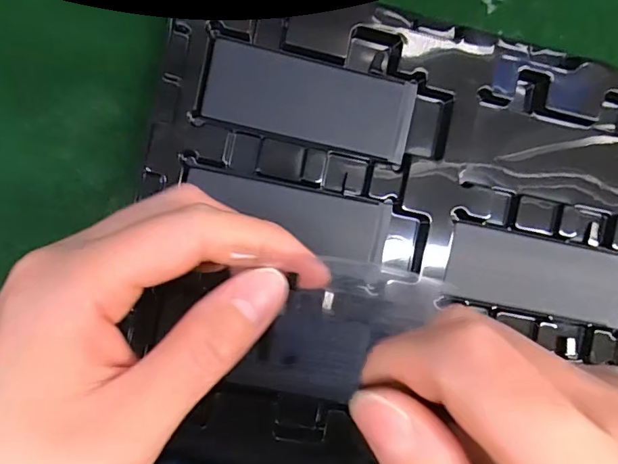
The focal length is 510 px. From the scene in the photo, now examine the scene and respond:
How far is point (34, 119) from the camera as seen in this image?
9.39 inches

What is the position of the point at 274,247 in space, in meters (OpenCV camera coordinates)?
(-0.010, 0.005, 0.149)

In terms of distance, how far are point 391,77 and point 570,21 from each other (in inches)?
4.45

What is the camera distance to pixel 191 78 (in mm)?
224

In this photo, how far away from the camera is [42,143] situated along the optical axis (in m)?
0.238

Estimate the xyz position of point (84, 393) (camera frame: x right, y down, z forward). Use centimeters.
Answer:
(-5.8, 4.2, 13.1)

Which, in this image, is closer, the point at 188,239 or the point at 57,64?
the point at 188,239

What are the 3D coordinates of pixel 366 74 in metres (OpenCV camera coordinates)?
(0.027, -0.074, 0.237)

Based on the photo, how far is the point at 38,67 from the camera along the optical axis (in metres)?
0.238

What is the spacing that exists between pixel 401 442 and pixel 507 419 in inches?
1.01

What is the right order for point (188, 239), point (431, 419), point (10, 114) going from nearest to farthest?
1. point (431, 419)
2. point (188, 239)
3. point (10, 114)

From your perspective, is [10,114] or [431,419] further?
[10,114]

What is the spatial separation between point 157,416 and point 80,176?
14.7 cm

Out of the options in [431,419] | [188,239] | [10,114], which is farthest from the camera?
[10,114]

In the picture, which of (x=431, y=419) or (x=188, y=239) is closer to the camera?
(x=431, y=419)

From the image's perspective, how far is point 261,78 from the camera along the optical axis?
23.3 cm

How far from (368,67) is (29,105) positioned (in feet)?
0.527

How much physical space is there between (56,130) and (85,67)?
0.033 metres

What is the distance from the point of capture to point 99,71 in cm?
24.0

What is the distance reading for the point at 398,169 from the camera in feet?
0.793

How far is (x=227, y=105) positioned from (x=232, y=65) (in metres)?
0.018

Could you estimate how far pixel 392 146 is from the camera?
239 mm

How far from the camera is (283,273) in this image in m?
0.151
